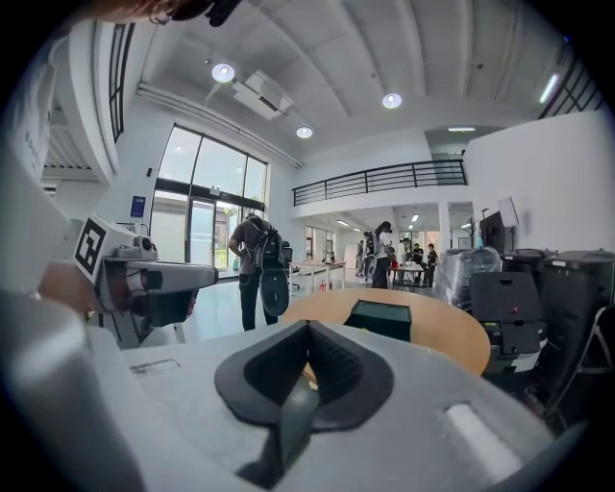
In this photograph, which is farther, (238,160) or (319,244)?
(319,244)

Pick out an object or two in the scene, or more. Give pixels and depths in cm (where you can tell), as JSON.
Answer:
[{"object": "table", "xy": [447, 341]}, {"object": "box", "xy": [383, 320], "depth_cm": 47.9}]

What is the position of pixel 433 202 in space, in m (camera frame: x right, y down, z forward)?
(3.318, -1.170, 3.069)

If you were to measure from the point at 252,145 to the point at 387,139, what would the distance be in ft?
14.521

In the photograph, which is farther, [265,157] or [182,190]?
[265,157]

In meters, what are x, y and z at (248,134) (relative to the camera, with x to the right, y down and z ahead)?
(-1.829, -3.400, 3.564)

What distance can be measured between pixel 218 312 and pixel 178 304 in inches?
99.48

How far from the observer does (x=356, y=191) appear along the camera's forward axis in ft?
14.394

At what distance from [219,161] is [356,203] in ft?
14.114

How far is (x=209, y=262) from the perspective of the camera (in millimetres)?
3523

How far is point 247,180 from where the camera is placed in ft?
14.208

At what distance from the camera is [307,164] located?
17.814ft

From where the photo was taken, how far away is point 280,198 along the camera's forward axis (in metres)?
5.171

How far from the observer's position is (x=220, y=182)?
141.79 inches

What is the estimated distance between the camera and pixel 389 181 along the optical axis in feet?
12.530

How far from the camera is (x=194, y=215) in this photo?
10.379 feet

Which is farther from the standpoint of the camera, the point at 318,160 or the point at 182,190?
the point at 318,160

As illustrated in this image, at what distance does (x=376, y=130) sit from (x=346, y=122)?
114.5 cm
